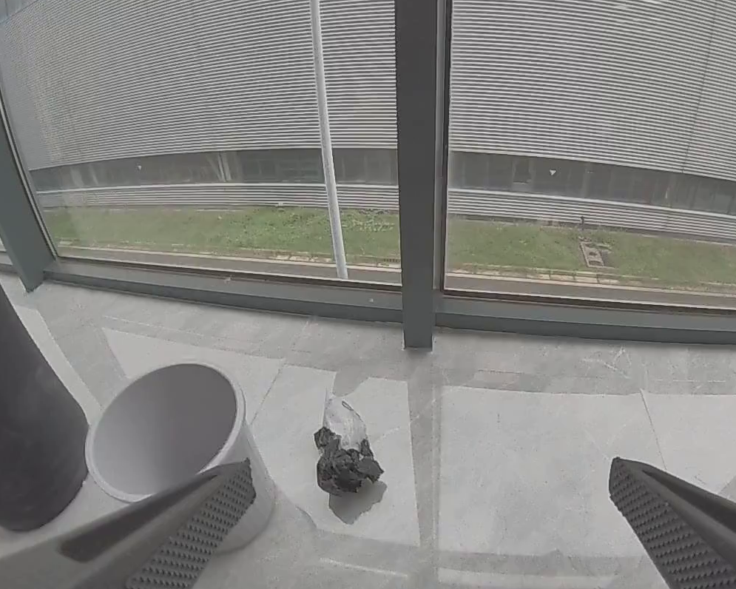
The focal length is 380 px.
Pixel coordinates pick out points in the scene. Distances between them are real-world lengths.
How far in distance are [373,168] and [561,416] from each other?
0.606 m

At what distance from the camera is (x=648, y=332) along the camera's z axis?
0.721 metres

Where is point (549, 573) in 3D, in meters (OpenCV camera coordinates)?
(0.243, 0.402, 0.434)

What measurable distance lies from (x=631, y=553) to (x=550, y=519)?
0.137 metres

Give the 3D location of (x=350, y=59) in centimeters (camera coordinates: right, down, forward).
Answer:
(-4.2, -42.6, 63.0)

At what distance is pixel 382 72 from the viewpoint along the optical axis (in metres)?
0.628

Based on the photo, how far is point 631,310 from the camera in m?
0.756

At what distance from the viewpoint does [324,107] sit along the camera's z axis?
695 millimetres

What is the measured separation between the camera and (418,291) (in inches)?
29.23

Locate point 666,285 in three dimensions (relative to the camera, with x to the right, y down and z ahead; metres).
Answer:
(0.667, -0.012, 0.701)

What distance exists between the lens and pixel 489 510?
0.529 meters

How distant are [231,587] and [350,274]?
665 mm

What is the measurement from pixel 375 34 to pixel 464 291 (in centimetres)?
56.7

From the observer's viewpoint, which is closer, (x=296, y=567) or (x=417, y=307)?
(x=296, y=567)

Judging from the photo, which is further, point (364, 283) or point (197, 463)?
point (364, 283)

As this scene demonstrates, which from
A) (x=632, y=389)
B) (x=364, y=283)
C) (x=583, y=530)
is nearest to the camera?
(x=583, y=530)

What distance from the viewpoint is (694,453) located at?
19.98 inches

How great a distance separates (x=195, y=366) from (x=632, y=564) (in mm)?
701

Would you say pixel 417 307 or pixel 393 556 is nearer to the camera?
pixel 393 556

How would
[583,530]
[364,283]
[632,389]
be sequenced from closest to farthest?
[583,530]
[632,389]
[364,283]

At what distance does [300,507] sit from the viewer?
57.3 cm

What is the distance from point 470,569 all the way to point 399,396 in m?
0.338

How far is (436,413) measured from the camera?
2.263 feet
